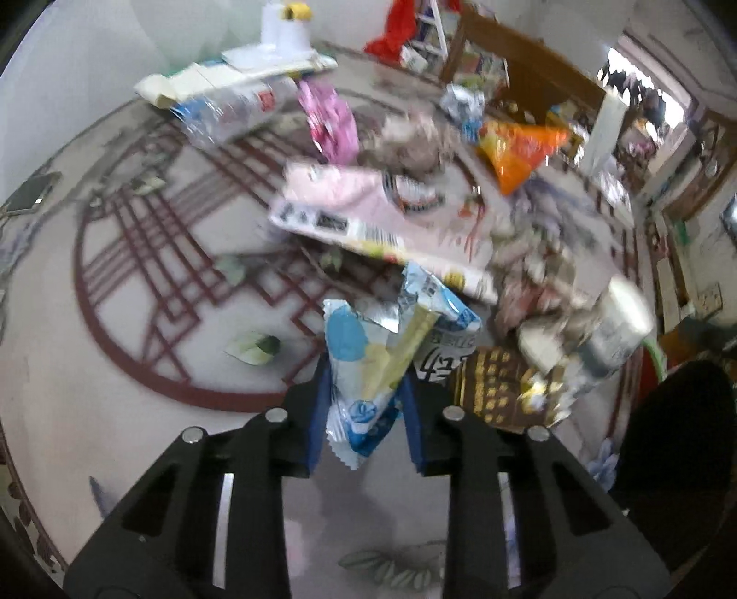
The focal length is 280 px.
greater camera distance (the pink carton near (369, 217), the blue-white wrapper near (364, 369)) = pink carton
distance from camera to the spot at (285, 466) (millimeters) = 62
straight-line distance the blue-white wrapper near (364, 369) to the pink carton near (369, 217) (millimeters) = 102
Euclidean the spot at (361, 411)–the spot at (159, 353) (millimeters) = 138
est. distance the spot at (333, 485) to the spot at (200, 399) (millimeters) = 90
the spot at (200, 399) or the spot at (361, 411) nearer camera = spot at (361, 411)
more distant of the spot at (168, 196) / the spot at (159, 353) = spot at (168, 196)
